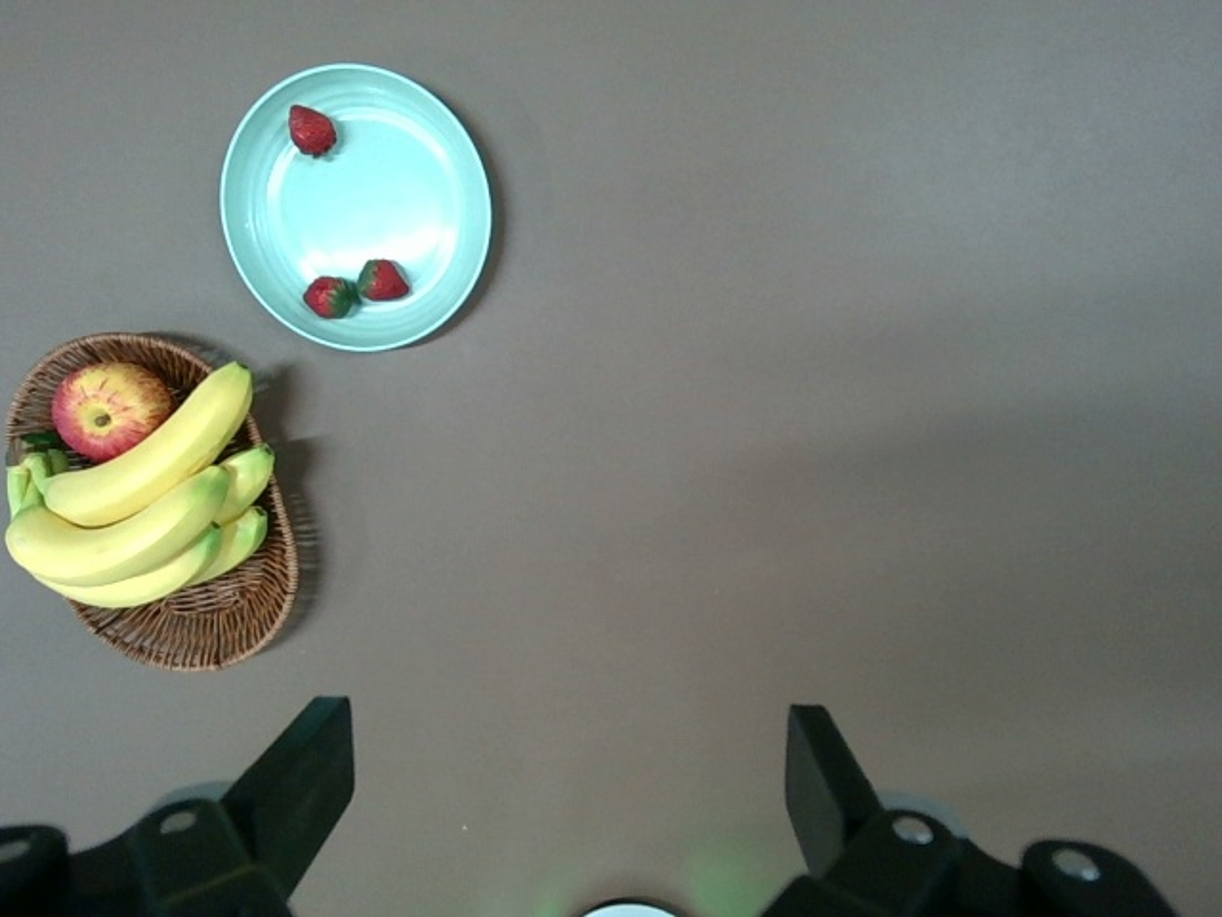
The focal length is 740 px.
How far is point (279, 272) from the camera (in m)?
0.56
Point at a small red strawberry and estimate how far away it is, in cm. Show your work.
Pixel: (333, 295)
Edge pixels: (304, 298), (356, 298)
Apparent span = 356 - 304 = 52 px
Physical span ≈ 3.7 cm
Depth = focal length × physical span / apparent span = 740 × 3.7 / 52 = 52.7 cm
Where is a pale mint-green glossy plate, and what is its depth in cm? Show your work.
Pixel: (401, 195)
Edge pixels: (302, 74), (410, 343)
Apparent span = √((410 - 302)² + (343 - 74)²) = 290 px
Physical span ≈ 19.9 cm
Depth = focal length × physical span / apparent span = 740 × 19.9 / 290 = 50.8 cm
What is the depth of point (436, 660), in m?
0.64
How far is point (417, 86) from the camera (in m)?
0.51
